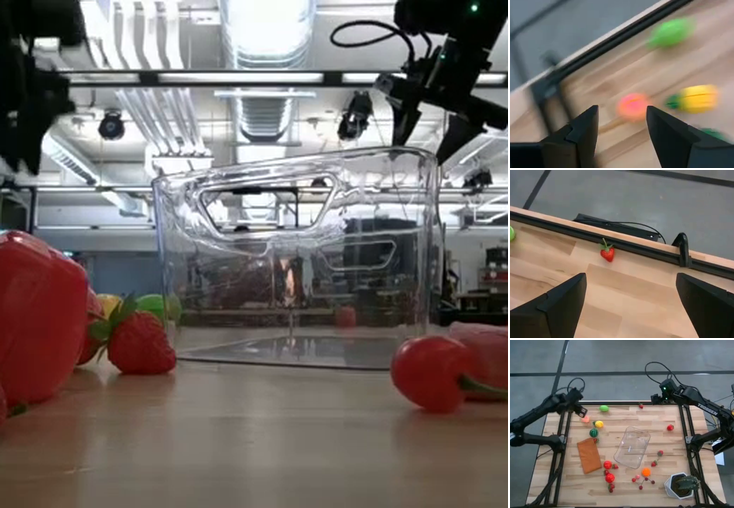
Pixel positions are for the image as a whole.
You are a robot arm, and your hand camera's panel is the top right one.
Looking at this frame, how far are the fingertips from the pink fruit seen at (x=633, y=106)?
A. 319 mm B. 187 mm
B. 187 mm
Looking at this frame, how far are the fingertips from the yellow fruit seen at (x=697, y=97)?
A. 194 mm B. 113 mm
A. 194 mm
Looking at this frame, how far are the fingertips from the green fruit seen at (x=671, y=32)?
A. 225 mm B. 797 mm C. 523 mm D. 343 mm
A. 225 mm
